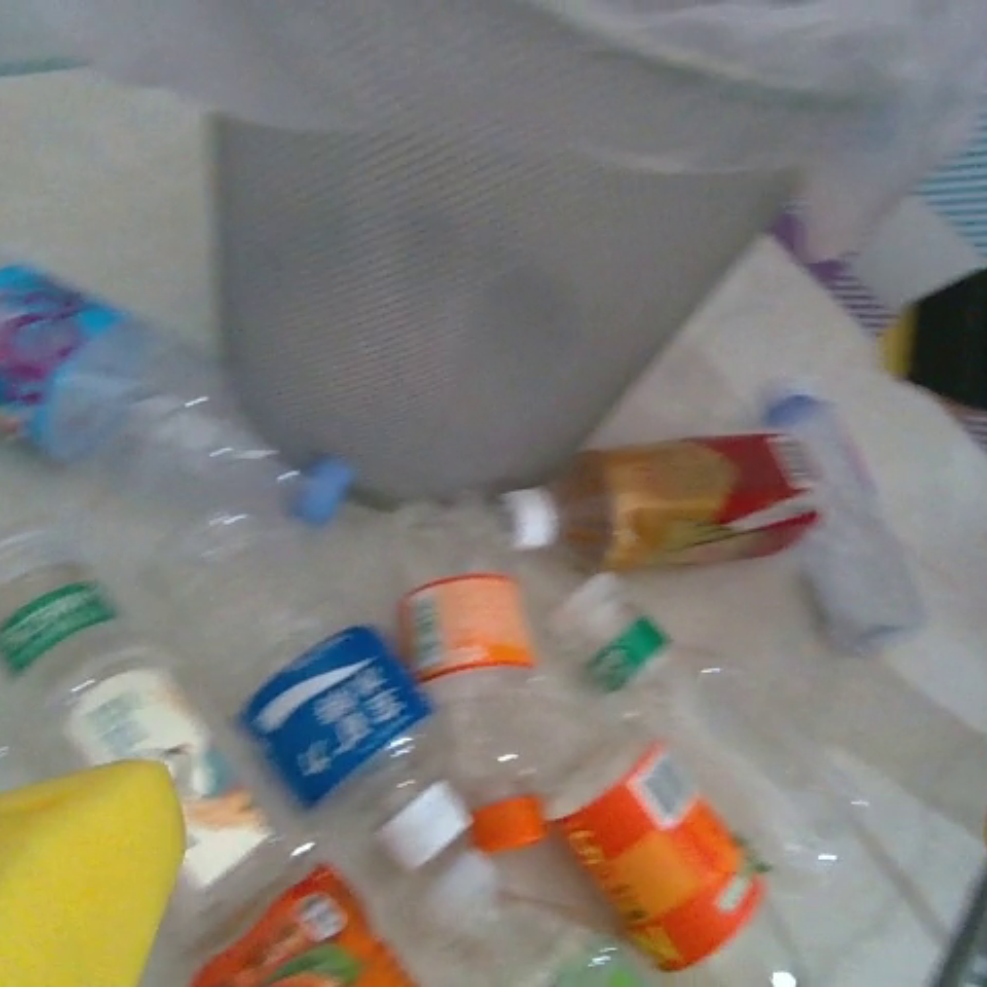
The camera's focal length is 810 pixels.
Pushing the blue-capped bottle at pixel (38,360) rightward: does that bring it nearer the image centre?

yes

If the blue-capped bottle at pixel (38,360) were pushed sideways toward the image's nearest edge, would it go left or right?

left

